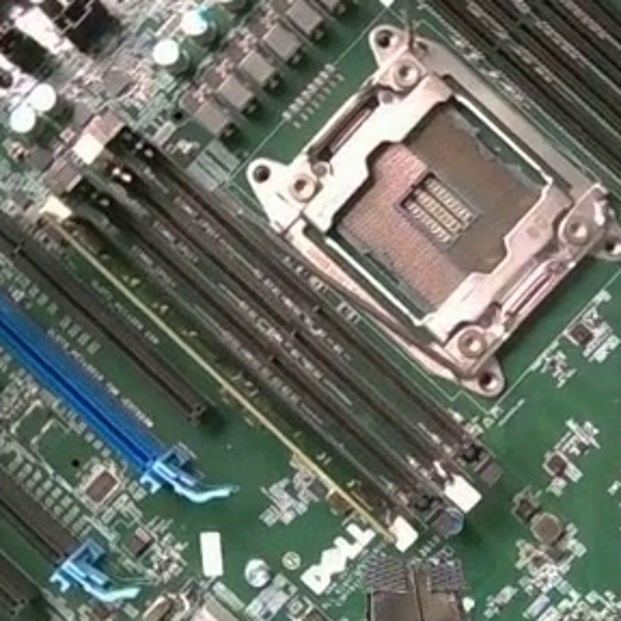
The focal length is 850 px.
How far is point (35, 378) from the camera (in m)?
0.27
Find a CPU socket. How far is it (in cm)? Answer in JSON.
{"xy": [428, 201], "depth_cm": 26.1}
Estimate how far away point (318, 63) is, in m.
0.26
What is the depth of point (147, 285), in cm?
26.4
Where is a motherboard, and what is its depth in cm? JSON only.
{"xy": [315, 249], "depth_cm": 26.3}
